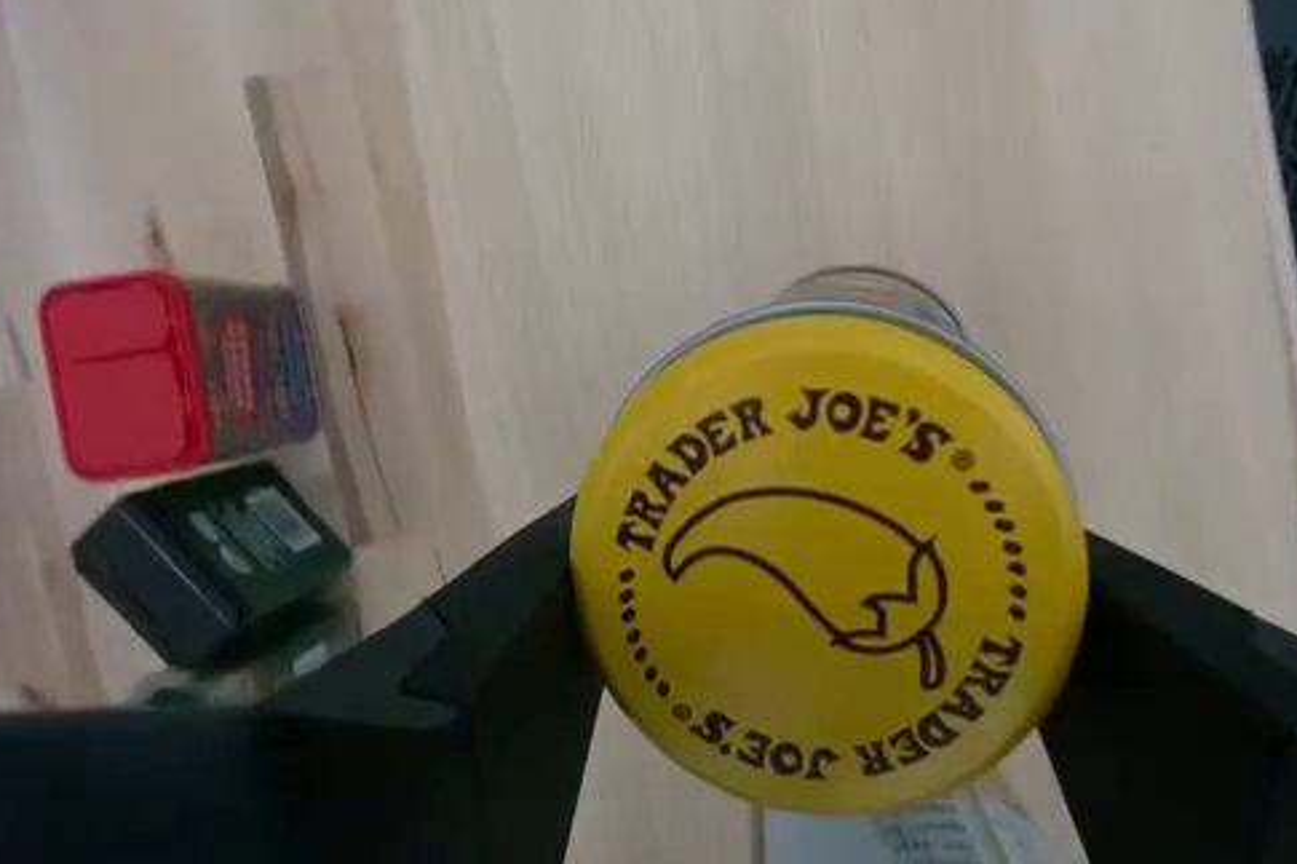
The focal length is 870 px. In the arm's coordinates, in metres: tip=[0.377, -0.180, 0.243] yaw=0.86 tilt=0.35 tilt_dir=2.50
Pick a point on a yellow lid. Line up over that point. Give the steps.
Yellow lid: at (830, 533)
Where the gripper would land: (815, 538)
Error right in the picture ≈ -0.001 m
Error up in the picture ≈ 0.006 m
Picture right, in the arm's axes = (cos(yaw), sin(yaw)) = (cos(0.86), sin(0.86)) = (0.652, 0.758)
Picture up, in the arm's axes = (-sin(yaw), cos(yaw)) = (-0.758, 0.652)
Move = error right · picture right + error up · picture up = -0.001 · (0.652, 0.758) + 0.006 · (-0.758, 0.652) = (-0.005, 0.003) m
Goal = tip + move = (0.377, -0.180) + (-0.005, 0.003) = (0.372, -0.177) m
Length of the move = √((-0.005)² + 0.003²) = 0.006 m
Lined up before moving (within 0.02 m)? 0.006 < 0.02, so yes
